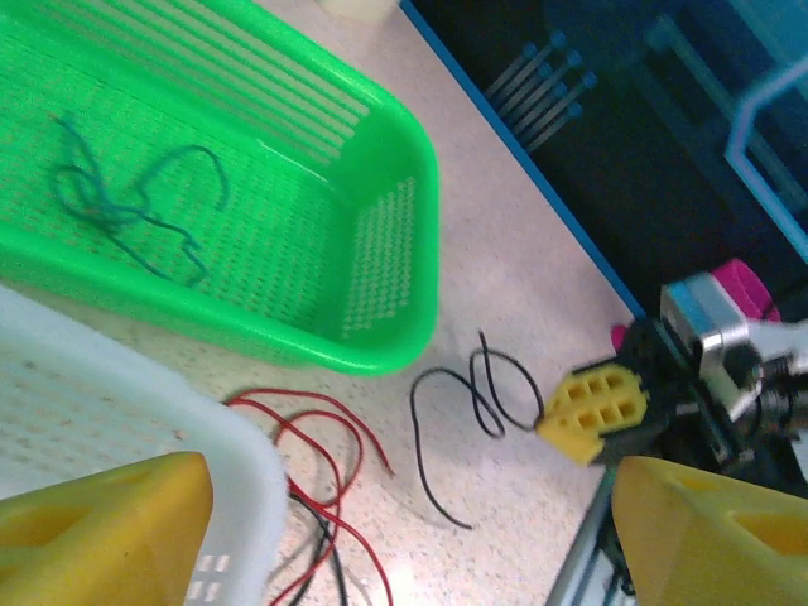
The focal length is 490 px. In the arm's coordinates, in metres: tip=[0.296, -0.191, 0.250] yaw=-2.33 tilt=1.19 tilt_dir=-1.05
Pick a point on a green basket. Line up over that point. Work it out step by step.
Green basket: pixel (379, 227)
Going straight down, the gripper lands at: (152, 586)
Error right in the picture ≈ 0.093 m
Error up in the picture ≈ 0.264 m
Picture right, in the arm's axes = (cos(yaw), sin(yaw)) = (cos(-2.33), sin(-2.33)) = (-0.688, -0.725)
Picture up, in the arm's axes = (-sin(yaw), cos(yaw)) = (0.725, -0.688)
Move = error right × picture right + error up × picture up = 0.093 × (-0.688, -0.725) + 0.264 × (0.725, -0.688) = (0.127, -0.249) m
New position = tip + move = (0.296, -0.191) + (0.127, -0.249) = (0.423, -0.440) m
Length of the move = √(0.127² + (-0.249)²) = 0.280 m
Lined up before moving (within 0.02 m)? 0.280 ≥ 0.02, so no
